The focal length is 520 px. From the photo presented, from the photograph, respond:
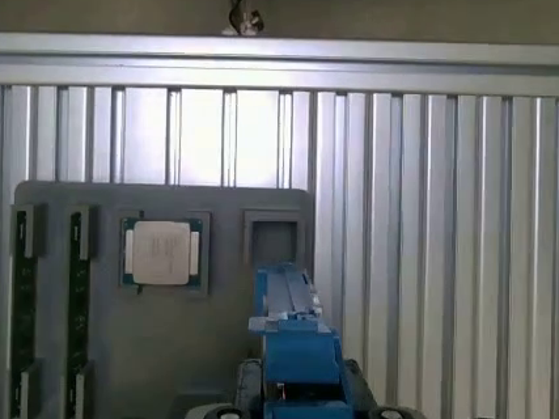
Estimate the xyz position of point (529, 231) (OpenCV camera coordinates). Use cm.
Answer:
(17.9, 1.5, 37.8)

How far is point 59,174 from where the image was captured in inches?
13.95

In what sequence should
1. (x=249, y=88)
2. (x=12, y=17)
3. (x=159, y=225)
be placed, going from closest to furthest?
(x=159, y=225) < (x=249, y=88) < (x=12, y=17)

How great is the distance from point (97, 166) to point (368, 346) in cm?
22.9

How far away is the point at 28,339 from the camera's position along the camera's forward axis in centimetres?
34.2

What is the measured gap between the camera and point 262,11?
1.181 m

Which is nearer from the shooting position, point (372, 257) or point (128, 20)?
point (372, 257)

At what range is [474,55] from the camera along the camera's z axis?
369 mm

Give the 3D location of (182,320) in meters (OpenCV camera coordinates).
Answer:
(-0.067, 0.075, 0.356)

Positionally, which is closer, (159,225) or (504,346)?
(159,225)

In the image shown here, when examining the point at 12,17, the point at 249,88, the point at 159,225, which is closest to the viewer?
the point at 159,225

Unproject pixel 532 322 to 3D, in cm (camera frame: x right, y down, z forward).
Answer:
(18.1, 8.1, 38.1)

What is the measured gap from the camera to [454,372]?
37.9 cm

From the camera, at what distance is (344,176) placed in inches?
14.47

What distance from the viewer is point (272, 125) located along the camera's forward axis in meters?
0.362

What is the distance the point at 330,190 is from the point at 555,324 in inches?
7.52

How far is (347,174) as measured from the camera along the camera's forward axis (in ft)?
1.206

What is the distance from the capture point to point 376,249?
1.216ft

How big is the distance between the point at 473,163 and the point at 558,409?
187mm

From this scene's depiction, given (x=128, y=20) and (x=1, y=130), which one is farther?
(x=128, y=20)

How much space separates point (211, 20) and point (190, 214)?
95.2cm

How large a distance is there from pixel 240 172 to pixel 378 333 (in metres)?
0.150

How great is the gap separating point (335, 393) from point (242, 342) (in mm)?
252
